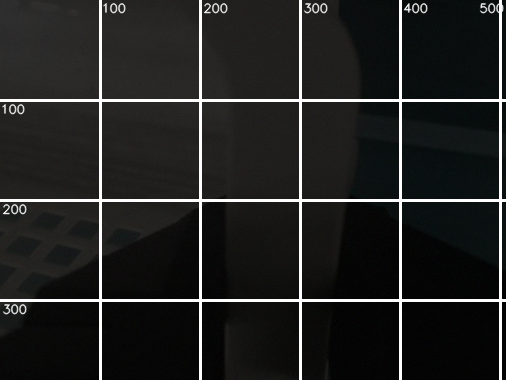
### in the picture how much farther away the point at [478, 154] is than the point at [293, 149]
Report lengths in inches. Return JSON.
{"answer_in": 8}

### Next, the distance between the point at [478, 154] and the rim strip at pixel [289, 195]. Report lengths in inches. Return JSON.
{"answer_in": 9}

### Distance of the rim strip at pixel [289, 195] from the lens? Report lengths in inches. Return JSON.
{"answer_in": 4}

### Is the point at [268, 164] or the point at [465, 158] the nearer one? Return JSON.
{"answer": "point at [268, 164]"}

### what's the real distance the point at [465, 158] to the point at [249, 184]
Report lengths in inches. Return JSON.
{"answer_in": 9}

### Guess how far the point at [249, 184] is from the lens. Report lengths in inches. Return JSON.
{"answer_in": 4}

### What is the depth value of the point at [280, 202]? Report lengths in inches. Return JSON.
{"answer_in": 4}

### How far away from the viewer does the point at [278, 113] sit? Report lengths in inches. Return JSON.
{"answer_in": 4}

